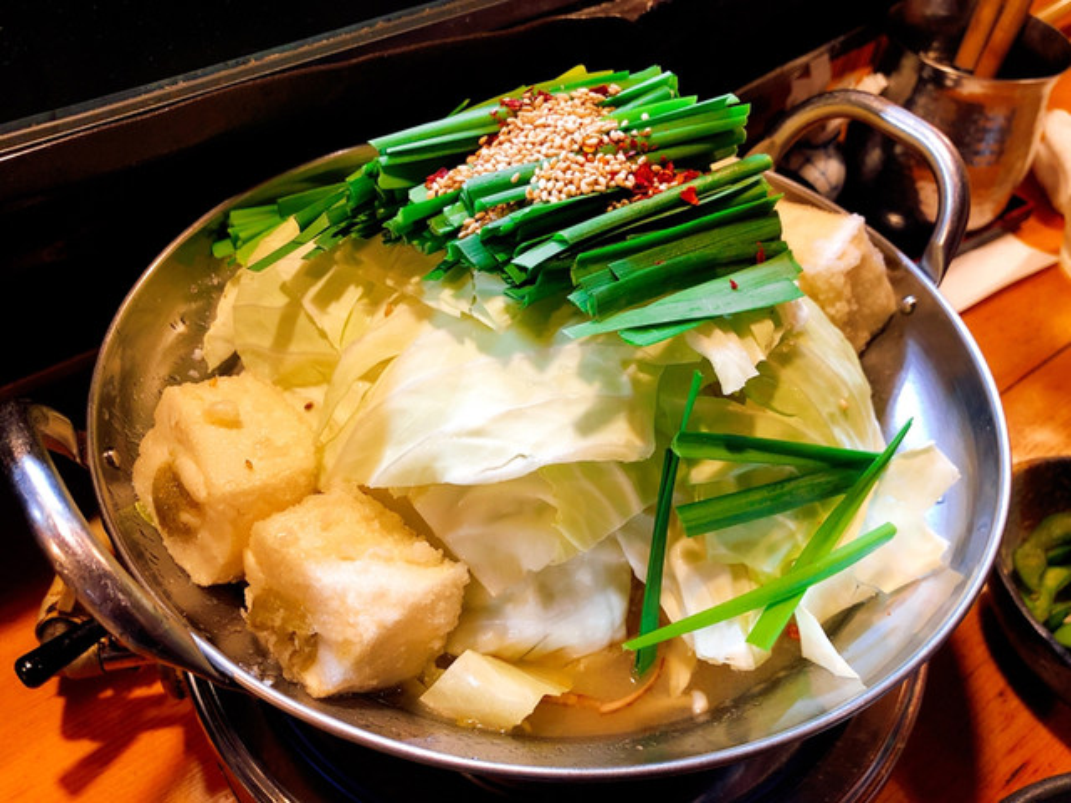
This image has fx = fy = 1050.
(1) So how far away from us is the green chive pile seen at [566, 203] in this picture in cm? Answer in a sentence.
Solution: The estimated depth of the green chive pile seen at [566, 203] from the camera is 24.8 centimeters.
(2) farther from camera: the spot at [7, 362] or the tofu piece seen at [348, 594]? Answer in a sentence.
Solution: Given the spot at [7, 362] and the tofu piece seen at [348, 594], the farther one from the lens is the spot at [7, 362].
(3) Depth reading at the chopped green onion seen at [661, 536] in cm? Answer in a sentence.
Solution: The depth of the chopped green onion seen at [661, 536] is 25.0 centimeters.
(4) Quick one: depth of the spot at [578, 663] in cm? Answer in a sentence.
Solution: The camera sees the spot at [578, 663] at a depth of 26.1 centimeters.
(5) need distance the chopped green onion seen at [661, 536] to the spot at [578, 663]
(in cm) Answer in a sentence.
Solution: The distance from the chopped green onion seen at [661, 536] to the spot at [578, 663] is 4.0 centimeters.
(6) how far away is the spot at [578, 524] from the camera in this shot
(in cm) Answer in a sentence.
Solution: From the lens, the spot at [578, 524] is about 24.3 centimeters away.
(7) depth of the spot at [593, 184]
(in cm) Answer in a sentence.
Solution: Measured from the camera, the spot at [593, 184] is 25.2 centimeters away.
